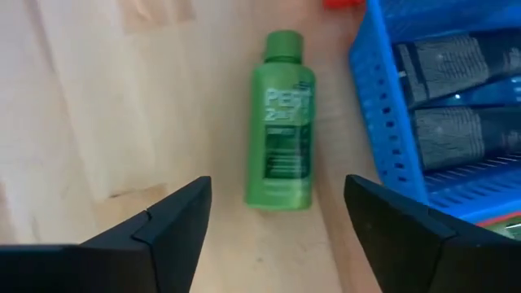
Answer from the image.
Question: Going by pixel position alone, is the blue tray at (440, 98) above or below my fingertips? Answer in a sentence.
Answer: The blue tray at (440, 98) appears above the fingertips in the camera image.

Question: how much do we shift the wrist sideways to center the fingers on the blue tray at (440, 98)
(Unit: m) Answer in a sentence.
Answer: Lining my fingers up with the blue tray at (440, 98) takes a sideways move of 0.099 m to the right.

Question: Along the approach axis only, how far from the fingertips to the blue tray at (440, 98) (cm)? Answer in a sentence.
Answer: The approach-axis offset between the TCP and the blue tray at (440, 98) is 6.4 cm.

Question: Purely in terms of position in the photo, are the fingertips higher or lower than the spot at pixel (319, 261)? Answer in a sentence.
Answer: In the photo, the fingertips appear higher than the spot at pixel (319, 261).

